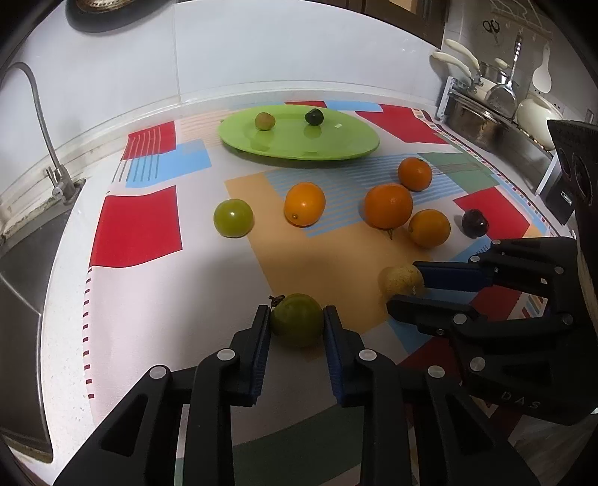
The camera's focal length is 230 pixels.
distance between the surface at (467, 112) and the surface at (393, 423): 742 millimeters
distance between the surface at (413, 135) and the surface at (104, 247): 510 millimeters
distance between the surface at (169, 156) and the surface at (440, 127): 645 millimeters
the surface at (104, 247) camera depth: 139 millimeters
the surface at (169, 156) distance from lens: 253 millimeters
